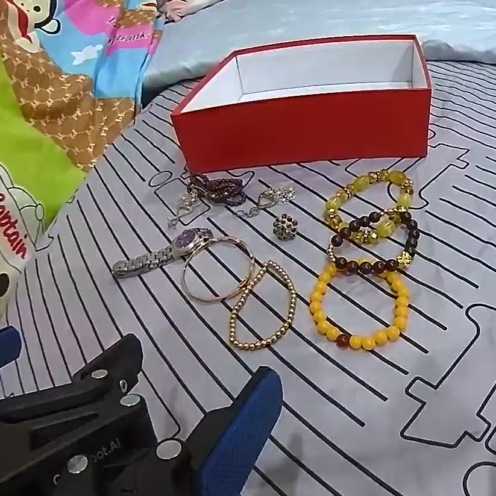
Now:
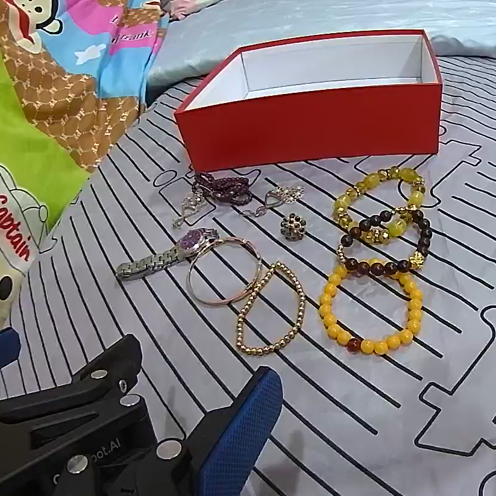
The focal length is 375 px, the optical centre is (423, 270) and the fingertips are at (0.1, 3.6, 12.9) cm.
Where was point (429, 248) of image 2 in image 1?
[416, 249]
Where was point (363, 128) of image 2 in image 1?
[354, 132]
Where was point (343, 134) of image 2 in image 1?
[334, 137]
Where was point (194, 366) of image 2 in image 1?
[191, 364]
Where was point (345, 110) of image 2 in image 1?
[336, 114]
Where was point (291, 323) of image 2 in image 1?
[282, 320]
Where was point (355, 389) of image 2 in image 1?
[343, 382]
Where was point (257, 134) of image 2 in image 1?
[251, 136]
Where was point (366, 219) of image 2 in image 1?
[356, 220]
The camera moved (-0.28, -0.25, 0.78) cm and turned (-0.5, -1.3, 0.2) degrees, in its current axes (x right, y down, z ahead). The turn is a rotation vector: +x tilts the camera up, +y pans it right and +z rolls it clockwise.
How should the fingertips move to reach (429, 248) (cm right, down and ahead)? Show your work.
Match in image 1: (416, 249)
Lens distortion: small
Corrected for the turn = (416, 249) rotated by (0.5, 1.3, -0.2) degrees = (424, 246)
Parallax in x = 424 - 429 = -5 px, too small to triangulate
Estimated depth ≈ 24.7 cm
Right of the camera = (x - centre x) · depth / focal length = (429 - 423) · 24.7 / 375 = 0.4 cm
Down from the camera = (y - centre y) · depth / focal length = (248 - 270) · 24.7 / 375 = -1.4 cm
From the fingertips = (right, down, depth) - fingertips = (0.4, -1.4, 24.7) - (0.1, 3.6, 12.9) = (0.3, -5.0, 11.8) cm
Would closing now pinch that exact spot? no
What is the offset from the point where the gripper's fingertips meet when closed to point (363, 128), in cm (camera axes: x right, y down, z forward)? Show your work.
Match in image 1: (354, 132)
Lens distortion: small
Corrected for the turn = (354, 132) rotated by (0.5, 1.3, -0.2) degrees = (362, 129)
Parallax in x = 362 - 363 = -1 px, too small to triangulate
Estimated depth ≈ 28.5 cm
Right of the camera ≈ -4.8 cm
Down from the camera ≈ -11.4 cm
From the fingertips = (right, down, depth) - fingertips = (-4.8, -11.4, 28.5) - (0.1, 3.6, 12.9) = (-4.9, -15.0, 15.6) cm
Would closing now pinch that exact spot? no
